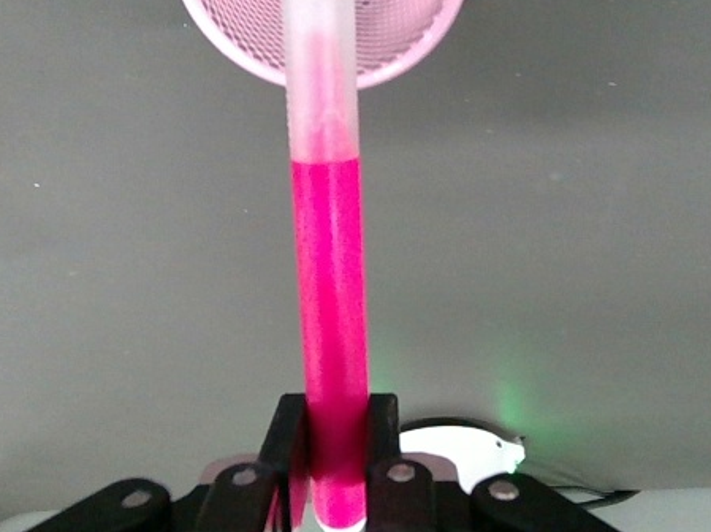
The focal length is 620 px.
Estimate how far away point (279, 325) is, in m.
0.50
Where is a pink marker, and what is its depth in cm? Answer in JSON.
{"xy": [319, 15], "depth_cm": 12.2}
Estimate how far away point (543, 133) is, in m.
0.36
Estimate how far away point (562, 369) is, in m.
0.56
